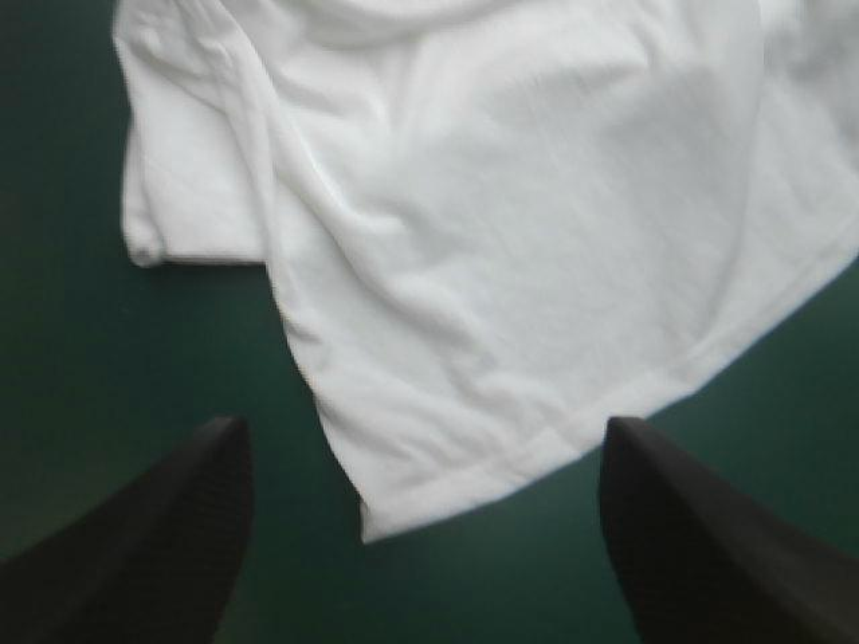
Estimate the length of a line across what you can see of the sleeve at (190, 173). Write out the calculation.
Actual size ≈ 12.3 cm
Opposite edges: (184, 28), (194, 260)
Apparent size = √((194 − 184)² + (260 − 28)²) = 232 px
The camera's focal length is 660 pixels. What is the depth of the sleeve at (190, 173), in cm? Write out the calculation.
Depth = focal length × actual size ÷ apparent size = 660 × 12.3 ÷ 232 = 35.0 cm
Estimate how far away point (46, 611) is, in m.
0.063
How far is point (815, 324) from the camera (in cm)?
34.9
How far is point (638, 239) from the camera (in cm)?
34.6
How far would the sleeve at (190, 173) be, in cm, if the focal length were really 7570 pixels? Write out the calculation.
Depth = focal length × actual size ÷ apparent size = 7570 × 12.3 ÷ 232 = 401.3 cm
